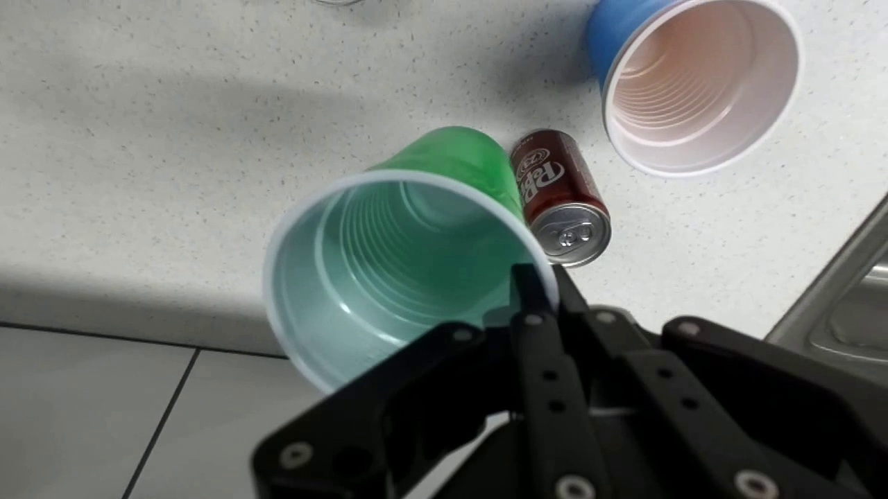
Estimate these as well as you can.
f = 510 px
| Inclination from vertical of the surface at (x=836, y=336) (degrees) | 88 |
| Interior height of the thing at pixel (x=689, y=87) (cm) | 11.9 |
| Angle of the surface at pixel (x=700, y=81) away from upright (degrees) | 9 |
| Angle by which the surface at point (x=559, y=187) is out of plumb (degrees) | 6 |
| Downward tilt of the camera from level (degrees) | 52 |
